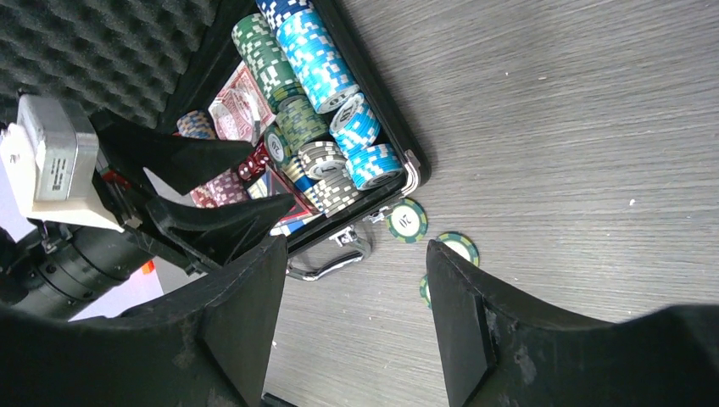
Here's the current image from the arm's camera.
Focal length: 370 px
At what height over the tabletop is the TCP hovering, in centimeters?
15.1

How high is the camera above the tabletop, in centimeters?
25.8

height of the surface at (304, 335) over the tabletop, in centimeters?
0.0

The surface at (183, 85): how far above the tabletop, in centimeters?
4.2

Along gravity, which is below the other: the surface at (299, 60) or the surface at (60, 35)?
surface at (299, 60)

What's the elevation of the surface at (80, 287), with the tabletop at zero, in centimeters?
20.1

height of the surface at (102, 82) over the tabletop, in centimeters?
10.5

